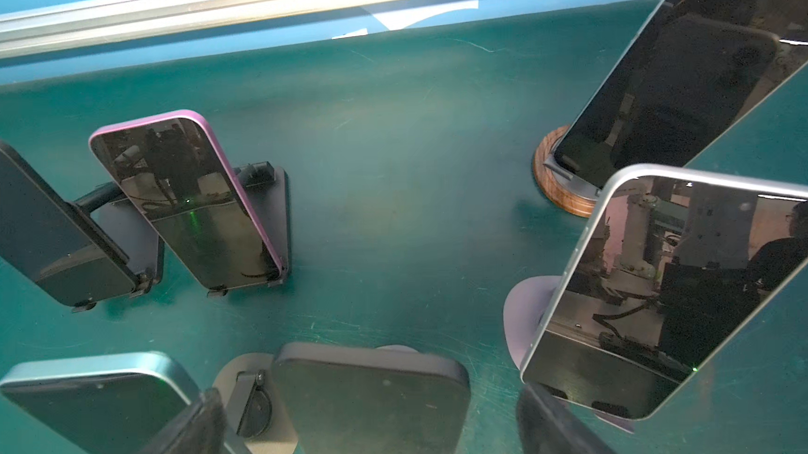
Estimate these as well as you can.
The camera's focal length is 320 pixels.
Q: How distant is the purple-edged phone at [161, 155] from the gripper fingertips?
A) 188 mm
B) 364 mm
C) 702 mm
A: A) 188 mm
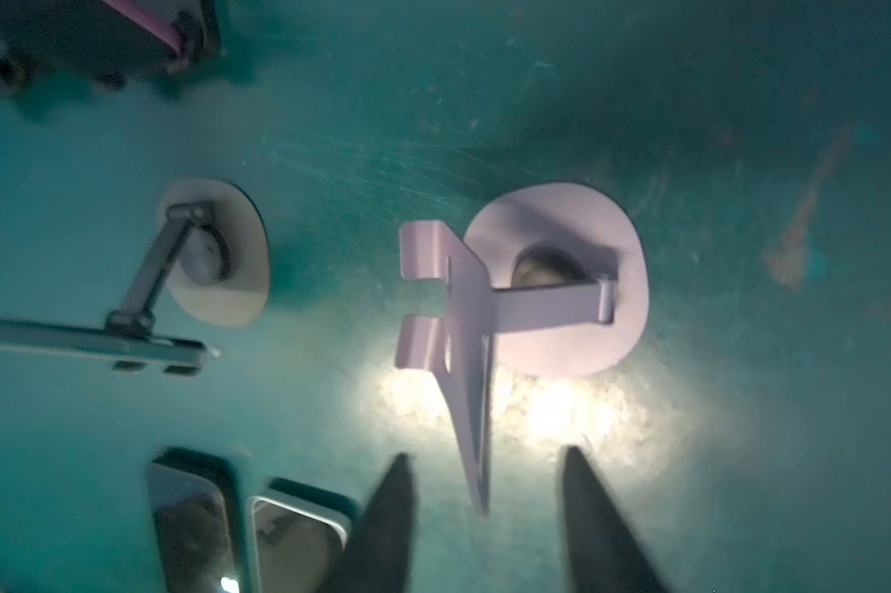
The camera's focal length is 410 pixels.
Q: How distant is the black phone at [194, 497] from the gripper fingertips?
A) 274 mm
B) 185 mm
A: A) 274 mm
